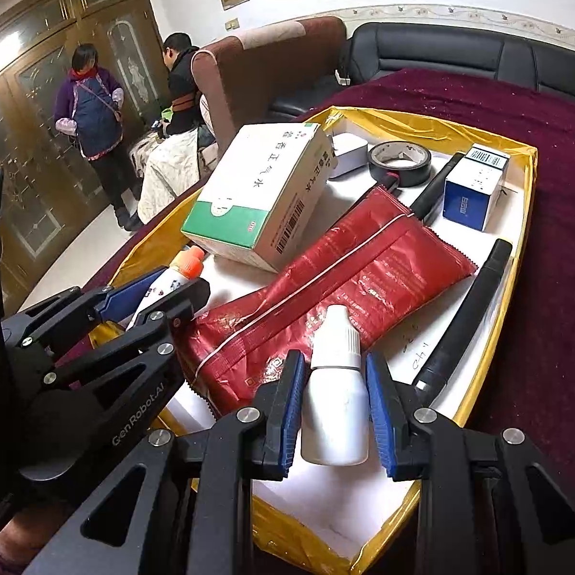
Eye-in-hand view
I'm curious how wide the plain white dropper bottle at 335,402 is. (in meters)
approximately 0.022 meters
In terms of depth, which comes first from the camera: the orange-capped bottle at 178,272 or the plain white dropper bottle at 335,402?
the plain white dropper bottle
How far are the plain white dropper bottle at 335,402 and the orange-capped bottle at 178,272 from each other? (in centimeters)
approximately 12.1 centimeters
